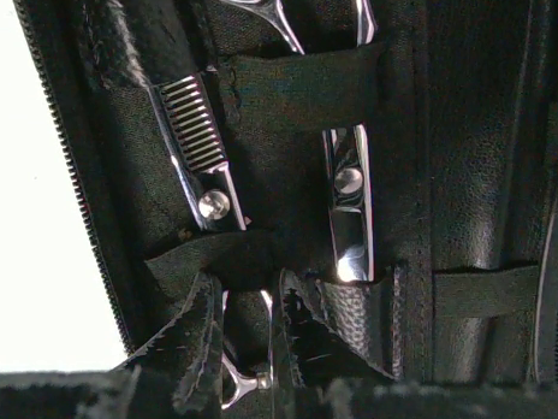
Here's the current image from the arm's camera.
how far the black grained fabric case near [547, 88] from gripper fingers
approximately 3.6in
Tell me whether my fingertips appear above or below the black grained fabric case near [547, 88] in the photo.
below
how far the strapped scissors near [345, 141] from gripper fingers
approximately 1.9in
